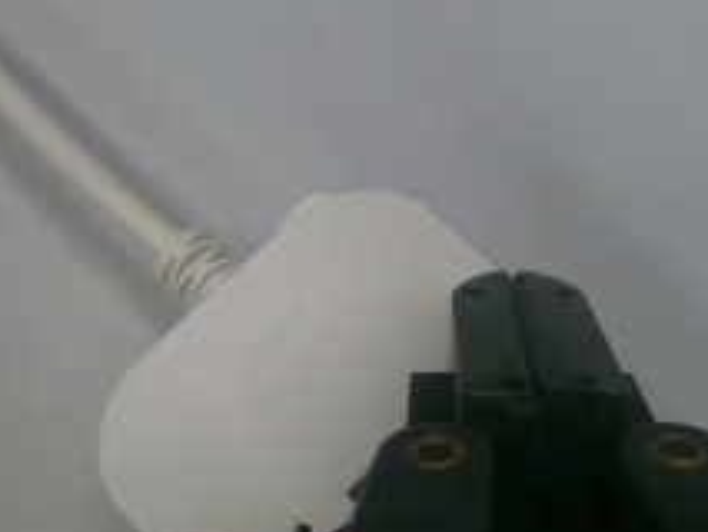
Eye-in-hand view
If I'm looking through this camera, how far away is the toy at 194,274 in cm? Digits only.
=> Not in this picture
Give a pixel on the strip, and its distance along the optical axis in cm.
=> 277,374, 11.5 centimeters
